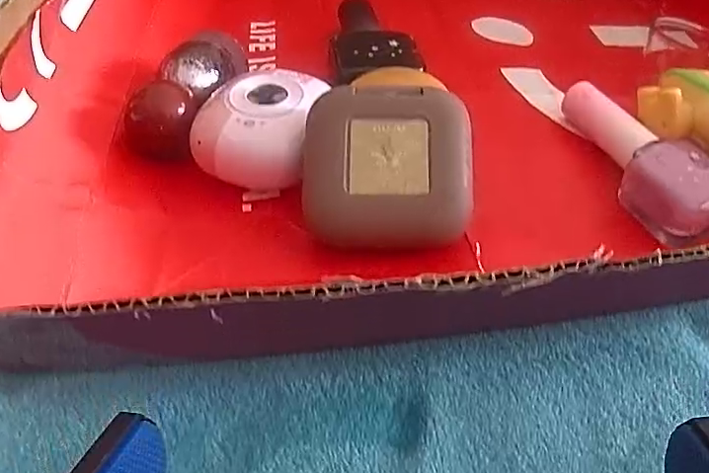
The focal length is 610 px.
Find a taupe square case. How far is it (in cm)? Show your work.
Position in the image: (388, 166)
Edges: (303, 167), (471, 169)
Span in pixels = sqrt((471 - 303)^2 + (169 - 167)^2) = 168 px
Physical span: about 4.8 cm
Distance from the camera = focal length * physical span / span in pixels = 610 * 4.8 / 168 = 17.4 cm
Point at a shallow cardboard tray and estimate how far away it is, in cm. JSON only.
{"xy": [319, 299], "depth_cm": 12.2}
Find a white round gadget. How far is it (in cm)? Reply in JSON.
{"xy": [260, 126], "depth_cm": 18.3}
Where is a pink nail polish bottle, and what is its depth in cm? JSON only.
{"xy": [674, 181], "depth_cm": 18.6}
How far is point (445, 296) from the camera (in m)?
0.129
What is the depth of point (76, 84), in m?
0.196
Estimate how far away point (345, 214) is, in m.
0.168
